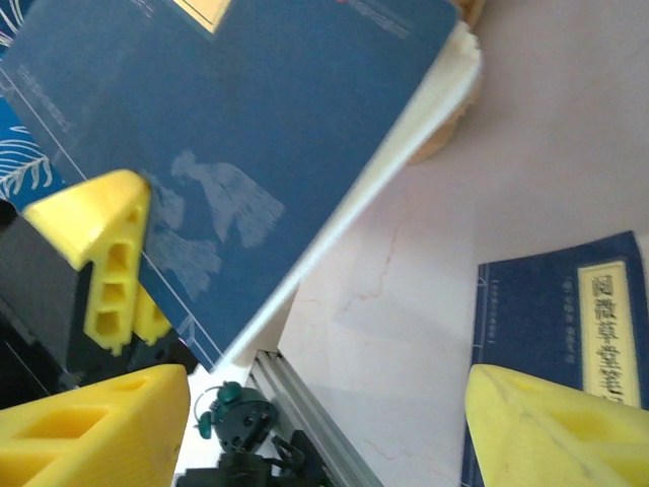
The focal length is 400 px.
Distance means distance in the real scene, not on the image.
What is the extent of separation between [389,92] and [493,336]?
0.248 meters

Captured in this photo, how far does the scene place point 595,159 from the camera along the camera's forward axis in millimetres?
278

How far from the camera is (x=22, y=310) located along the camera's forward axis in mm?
137

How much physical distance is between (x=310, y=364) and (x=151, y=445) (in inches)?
18.53

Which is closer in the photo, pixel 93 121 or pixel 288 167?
pixel 288 167

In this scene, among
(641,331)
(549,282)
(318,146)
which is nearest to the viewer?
(318,146)

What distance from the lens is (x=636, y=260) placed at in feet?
0.711

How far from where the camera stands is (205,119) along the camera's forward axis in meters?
0.137

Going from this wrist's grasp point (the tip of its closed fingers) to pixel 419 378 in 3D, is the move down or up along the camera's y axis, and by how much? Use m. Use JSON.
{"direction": "down", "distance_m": 0.088}

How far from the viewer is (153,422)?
77mm

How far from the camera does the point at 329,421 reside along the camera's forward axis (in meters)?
0.458

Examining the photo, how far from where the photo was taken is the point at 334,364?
0.484m

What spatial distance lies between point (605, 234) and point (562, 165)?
0.068m

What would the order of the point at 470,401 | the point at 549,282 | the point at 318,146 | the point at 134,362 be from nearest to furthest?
the point at 470,401 → the point at 318,146 → the point at 134,362 → the point at 549,282

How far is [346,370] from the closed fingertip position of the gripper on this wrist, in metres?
0.382

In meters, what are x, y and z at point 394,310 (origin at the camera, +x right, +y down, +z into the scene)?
(0.076, 0.070, 0.416)

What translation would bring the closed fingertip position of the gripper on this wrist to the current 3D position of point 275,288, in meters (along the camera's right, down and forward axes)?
(-0.016, -0.019, 0.032)

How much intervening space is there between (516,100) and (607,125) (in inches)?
3.75

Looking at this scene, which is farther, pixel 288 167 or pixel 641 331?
pixel 641 331

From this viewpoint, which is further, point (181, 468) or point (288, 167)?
point (181, 468)

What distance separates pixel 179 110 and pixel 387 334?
330mm

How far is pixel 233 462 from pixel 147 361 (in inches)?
10.05

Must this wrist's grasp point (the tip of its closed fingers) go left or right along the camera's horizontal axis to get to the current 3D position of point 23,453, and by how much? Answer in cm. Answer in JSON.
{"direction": "left", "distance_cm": 4.5}

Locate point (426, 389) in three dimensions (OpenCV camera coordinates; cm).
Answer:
(9.1, 12.7, 34.8)

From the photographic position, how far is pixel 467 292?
1.117 feet

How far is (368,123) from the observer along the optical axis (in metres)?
0.110

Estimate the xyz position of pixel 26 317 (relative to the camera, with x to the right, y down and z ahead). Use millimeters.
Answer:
(-102, 25, 136)
